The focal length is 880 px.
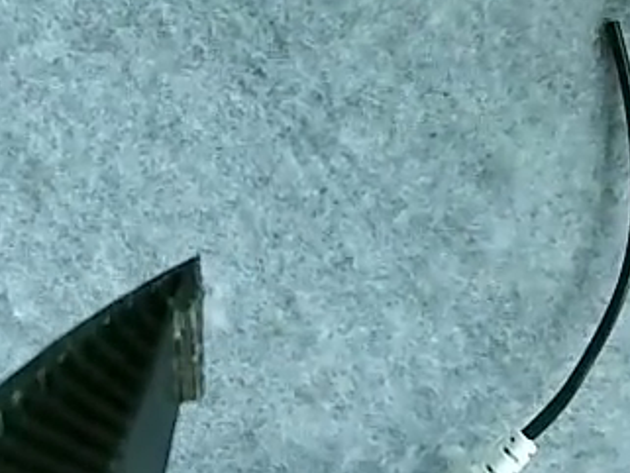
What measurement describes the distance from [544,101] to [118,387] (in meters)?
0.18

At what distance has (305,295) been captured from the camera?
0.26 meters

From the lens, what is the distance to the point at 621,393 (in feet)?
0.95

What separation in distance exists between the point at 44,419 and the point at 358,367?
178 millimetres

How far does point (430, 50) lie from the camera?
0.787ft

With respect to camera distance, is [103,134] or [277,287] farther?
[277,287]

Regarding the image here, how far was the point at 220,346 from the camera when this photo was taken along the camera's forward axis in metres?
0.26

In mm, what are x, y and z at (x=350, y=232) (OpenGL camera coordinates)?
(10, 1, -254)

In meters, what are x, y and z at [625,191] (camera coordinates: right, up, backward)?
(0.090, 0.013, -0.266)

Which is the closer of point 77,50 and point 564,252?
point 77,50

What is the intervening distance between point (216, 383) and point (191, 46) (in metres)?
0.10

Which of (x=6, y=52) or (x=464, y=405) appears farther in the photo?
(x=464, y=405)

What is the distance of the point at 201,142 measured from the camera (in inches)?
9.34

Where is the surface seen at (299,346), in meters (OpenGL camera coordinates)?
(-0.005, -0.032, -0.263)

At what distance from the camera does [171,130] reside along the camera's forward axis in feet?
0.77

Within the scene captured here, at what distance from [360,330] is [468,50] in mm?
87

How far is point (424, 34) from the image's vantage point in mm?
238

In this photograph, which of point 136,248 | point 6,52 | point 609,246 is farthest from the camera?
point 609,246

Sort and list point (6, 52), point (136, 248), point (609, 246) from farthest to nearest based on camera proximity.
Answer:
1. point (609, 246)
2. point (136, 248)
3. point (6, 52)

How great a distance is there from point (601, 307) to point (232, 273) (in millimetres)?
113

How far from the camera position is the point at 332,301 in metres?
0.26

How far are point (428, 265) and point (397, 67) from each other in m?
0.06

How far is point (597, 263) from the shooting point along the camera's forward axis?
27.2 centimetres
